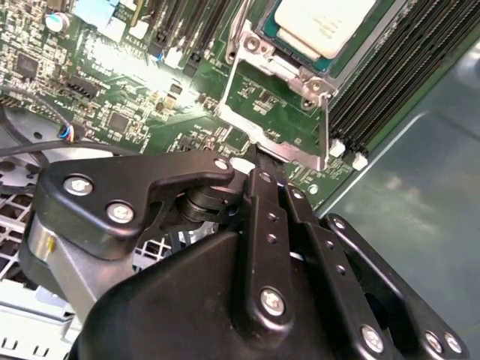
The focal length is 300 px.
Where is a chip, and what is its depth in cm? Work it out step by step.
Position in the image: (27, 65)
Edges: (24, 77), (29, 57)
Apparent size = sqrt((29 - 24)^2 + (77 - 57)^2) = 21 px
True size: about 1.2 cm
Depth = focal length * true size / apparent size = 300 * 1.2 / 21 = 17.1 cm
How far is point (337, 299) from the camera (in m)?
0.072
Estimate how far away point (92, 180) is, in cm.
7.4
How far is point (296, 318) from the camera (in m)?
0.070
